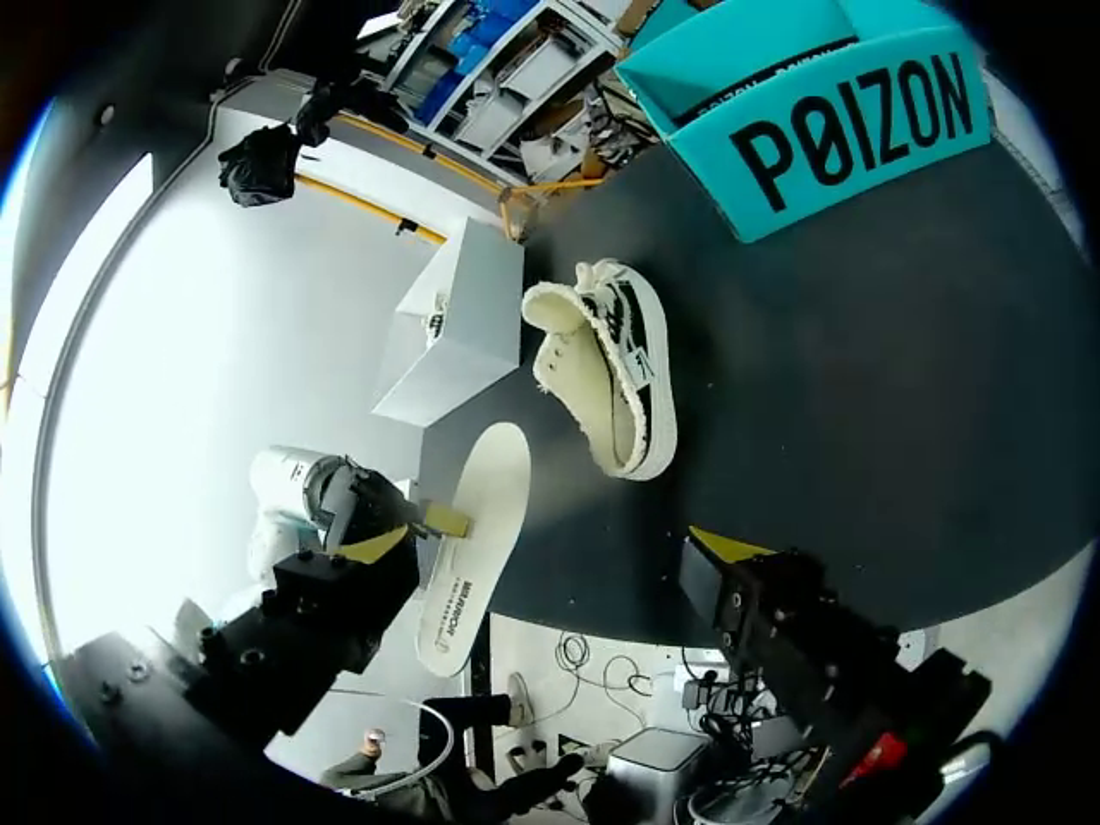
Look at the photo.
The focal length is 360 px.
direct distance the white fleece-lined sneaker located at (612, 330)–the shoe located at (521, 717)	183.0 cm
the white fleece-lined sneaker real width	13.2 cm
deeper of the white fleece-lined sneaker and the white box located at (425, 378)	The white box
